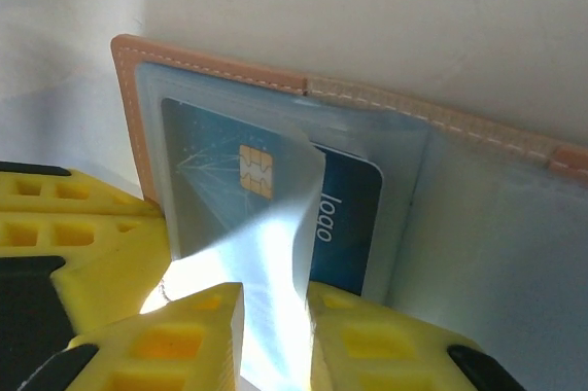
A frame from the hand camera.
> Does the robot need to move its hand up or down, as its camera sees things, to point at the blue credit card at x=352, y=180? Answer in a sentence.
In the camera picture, the vertical way to aim at the blue credit card at x=352, y=180 is up.
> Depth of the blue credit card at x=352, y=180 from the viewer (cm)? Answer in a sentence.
The depth of the blue credit card at x=352, y=180 is 7.6 cm.
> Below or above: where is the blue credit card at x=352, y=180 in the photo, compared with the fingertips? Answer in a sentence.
In the photo, the blue credit card at x=352, y=180 is above the fingertips.
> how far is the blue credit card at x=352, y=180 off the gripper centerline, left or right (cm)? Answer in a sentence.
With respect to the gripper tips, the lateral displacement of the blue credit card at x=352, y=180 is 1.5 cm to the right.
